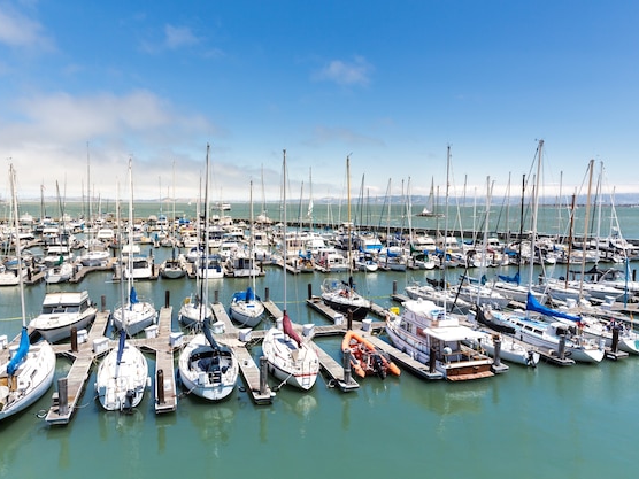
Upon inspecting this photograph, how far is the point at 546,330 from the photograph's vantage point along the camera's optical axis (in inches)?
975

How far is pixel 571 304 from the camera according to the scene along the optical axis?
32588 mm

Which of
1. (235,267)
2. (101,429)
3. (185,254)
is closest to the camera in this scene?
(101,429)

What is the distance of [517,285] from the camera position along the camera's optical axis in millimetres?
39127

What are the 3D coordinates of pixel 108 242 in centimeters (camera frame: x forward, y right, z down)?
(6803, -3292, 55)

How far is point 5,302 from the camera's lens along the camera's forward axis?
35.8 meters

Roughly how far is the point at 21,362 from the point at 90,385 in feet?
9.66

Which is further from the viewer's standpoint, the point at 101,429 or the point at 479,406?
the point at 479,406

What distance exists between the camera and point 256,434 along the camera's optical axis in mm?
16660

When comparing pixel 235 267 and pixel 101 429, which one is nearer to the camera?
pixel 101 429

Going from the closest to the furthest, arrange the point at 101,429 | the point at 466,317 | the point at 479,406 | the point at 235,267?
1. the point at 101,429
2. the point at 479,406
3. the point at 466,317
4. the point at 235,267

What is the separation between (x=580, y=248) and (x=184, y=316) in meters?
64.0

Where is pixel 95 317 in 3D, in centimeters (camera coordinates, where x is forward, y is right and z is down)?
(2802, -1438, 503)

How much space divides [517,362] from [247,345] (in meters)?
14.3

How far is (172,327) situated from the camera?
28.5 metres

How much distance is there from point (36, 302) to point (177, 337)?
20827 mm

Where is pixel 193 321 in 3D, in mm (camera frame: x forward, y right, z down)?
(27239, -7831, 5077)

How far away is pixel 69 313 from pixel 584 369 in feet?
93.4

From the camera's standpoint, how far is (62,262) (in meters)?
47.6

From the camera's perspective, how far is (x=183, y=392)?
19.0 metres

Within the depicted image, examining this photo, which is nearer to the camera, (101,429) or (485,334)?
(101,429)

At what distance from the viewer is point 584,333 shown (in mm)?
25563

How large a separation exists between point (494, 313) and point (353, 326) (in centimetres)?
900
